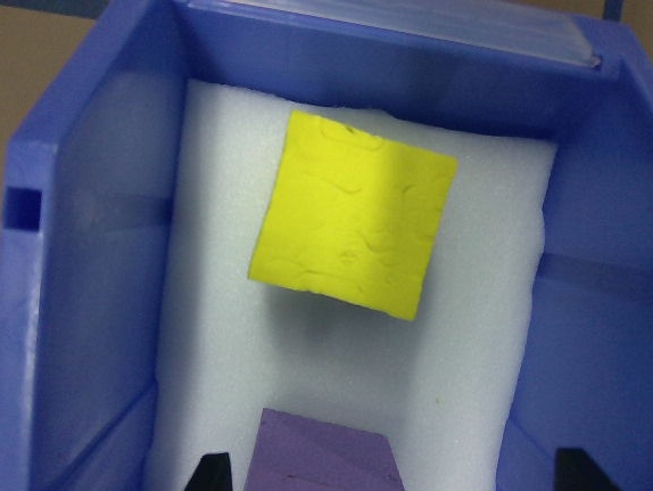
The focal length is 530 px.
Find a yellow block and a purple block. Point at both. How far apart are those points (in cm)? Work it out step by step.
Yellow block: at (353, 215), depth ≈ 18.0 cm
Purple block: at (323, 487), depth ≈ 19.2 cm
Gap in the image plane ≈ 9.8 cm
Depth gap = 19.2 - 18.0 = 1.2 cm
Total distance = √(gap in the image plane² + depth gap²) = √(9.8² + 1.2²) = 9.9 cm
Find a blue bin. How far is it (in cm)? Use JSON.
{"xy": [613, 384], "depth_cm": 18.8}
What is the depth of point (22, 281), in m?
0.130
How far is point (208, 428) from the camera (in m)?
0.244
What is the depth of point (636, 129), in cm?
19.3
